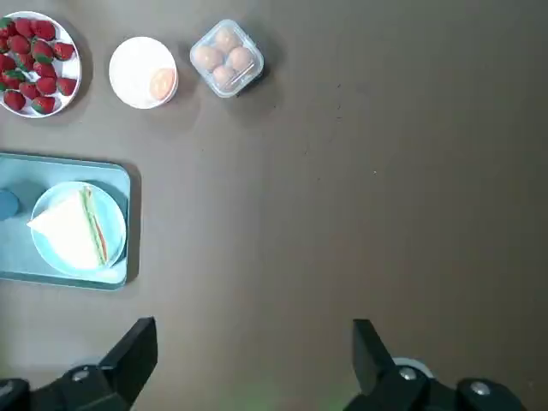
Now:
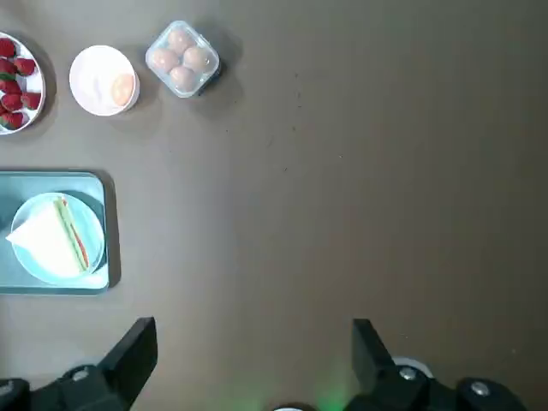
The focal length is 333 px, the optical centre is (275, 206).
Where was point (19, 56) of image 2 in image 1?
[58, 40]
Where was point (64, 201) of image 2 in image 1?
[89, 191]
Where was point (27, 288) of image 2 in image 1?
[41, 276]
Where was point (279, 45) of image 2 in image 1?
[325, 53]
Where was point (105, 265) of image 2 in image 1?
[124, 259]
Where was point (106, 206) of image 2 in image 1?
[131, 201]
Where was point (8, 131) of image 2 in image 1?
[39, 115]
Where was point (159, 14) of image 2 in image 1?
[206, 11]
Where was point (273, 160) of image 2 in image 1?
[307, 169]
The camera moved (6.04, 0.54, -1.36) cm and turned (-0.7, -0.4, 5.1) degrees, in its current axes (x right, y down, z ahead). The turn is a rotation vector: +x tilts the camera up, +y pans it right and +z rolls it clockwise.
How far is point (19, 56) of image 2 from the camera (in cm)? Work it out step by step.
In image 1: (58, 40)
Lens distortion: small
Corrected for the turn = (58, 40) rotated by (0.7, 0.4, -5.1) degrees = (46, 56)
Parallax in x = 46 - 19 = 27 px
Pixels from centre = 46 - 275 = -229 px
Depth = (focal length × move right - pixels from centre × move ahead) / parallax = (333 × 6.04 - (-229) × (-1.36)) / 27 = (2011.32 - 311.44) / 27 = 1699.88 / 27 = 63.0 cm
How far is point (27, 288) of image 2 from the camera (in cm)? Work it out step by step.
In image 1: (41, 276)
Lens distortion: small
Corrected for the turn = (41, 276) rotated by (0.7, 0.4, -5.1) degrees = (52, 292)
Parallax in x = 52 - 27 = 25 px
Pixels from centre = 52 - 275 = -223 px
Depth = (focal length × move right - pixels from centre × move ahead) / parallax = (333 × 6.04 - (-223) × (-1.36)) / 25 = (2011.32 - 303.28) / 25 = 1708.04 / 25 = 68.3 cm
